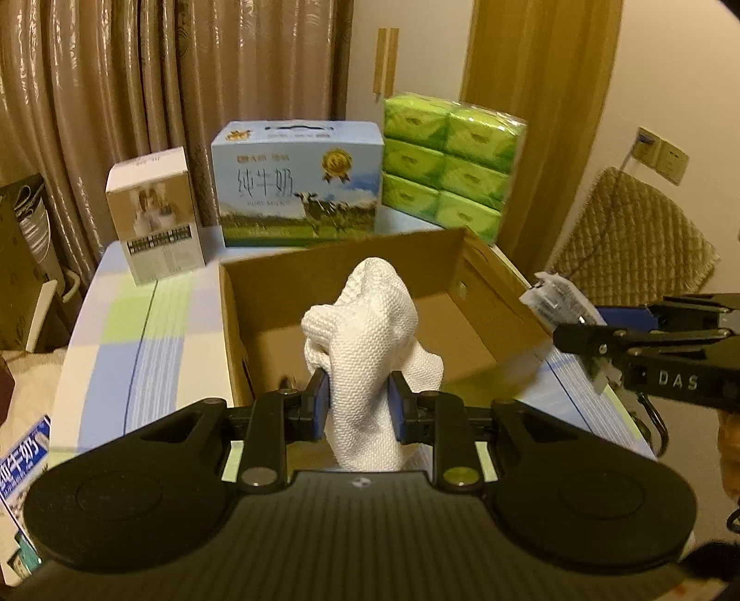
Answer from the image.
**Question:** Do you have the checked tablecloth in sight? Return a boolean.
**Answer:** True

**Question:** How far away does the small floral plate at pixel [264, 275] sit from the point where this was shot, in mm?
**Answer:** Not found.

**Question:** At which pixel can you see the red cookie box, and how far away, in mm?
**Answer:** Not visible.

